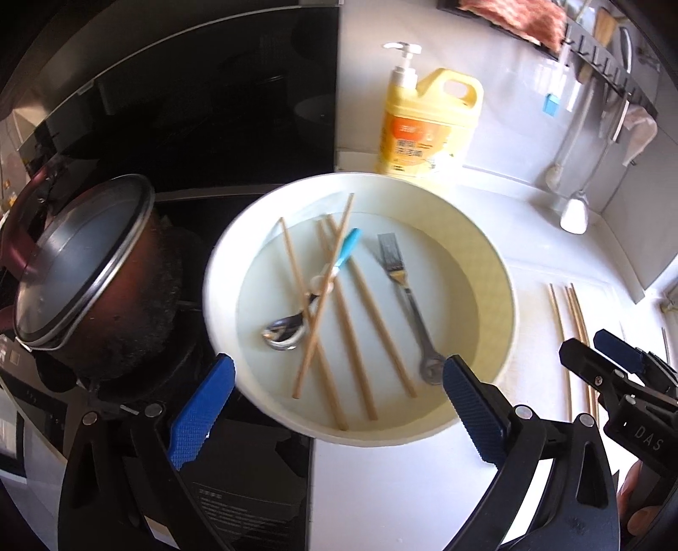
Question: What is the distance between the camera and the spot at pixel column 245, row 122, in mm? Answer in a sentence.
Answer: Looking through the camera, the spot at pixel column 245, row 122 is about 299 mm away.

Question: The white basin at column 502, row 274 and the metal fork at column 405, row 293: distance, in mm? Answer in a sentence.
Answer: The vector from the white basin at column 502, row 274 to the metal fork at column 405, row 293 has a length of 107 mm.

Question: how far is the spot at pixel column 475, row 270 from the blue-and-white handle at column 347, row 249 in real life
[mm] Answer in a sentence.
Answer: The straight-line distance between the blue-and-white handle at column 347, row 249 and the spot at pixel column 475, row 270 is 150 mm.

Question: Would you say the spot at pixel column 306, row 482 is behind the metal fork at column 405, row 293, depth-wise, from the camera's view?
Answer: No.

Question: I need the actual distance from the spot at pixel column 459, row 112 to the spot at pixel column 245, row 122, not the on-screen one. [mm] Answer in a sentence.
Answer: The direct distance between the spot at pixel column 459, row 112 and the spot at pixel column 245, row 122 works out to 298 mm.

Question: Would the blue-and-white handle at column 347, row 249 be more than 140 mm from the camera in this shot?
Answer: Yes.

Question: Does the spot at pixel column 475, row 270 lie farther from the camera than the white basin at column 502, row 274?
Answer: Yes.

